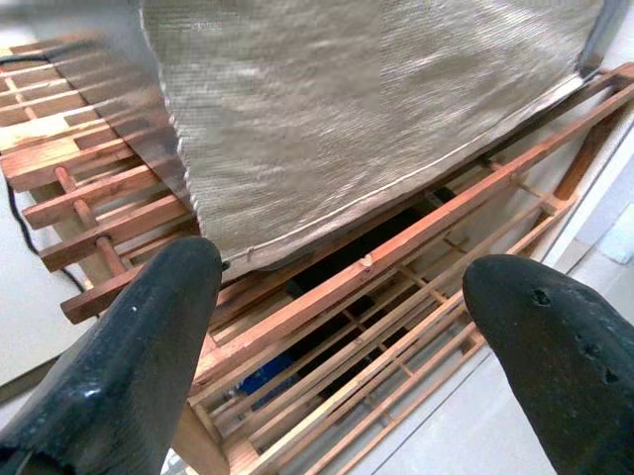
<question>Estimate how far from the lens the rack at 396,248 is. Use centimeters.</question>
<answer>~23.0 centimeters</answer>
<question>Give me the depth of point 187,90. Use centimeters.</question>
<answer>~12.6 centimeters</answer>
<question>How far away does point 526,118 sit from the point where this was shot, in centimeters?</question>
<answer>~27.8 centimeters</answer>
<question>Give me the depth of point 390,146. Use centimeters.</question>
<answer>~19.2 centimeters</answer>
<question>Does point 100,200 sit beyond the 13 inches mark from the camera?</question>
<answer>no</answer>
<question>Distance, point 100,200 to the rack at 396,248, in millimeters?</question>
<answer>~193 millimeters</answer>
